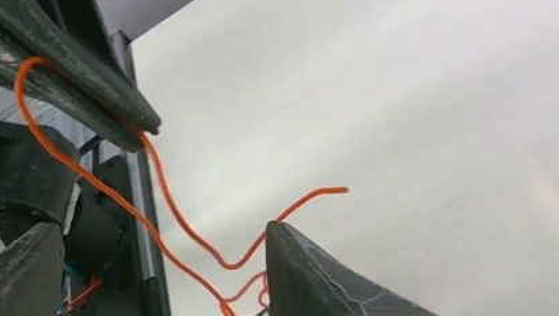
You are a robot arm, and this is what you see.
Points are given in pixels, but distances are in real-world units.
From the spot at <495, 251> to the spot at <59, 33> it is 0.291m.
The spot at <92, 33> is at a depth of 0.191m.
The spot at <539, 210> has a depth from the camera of 0.368m.
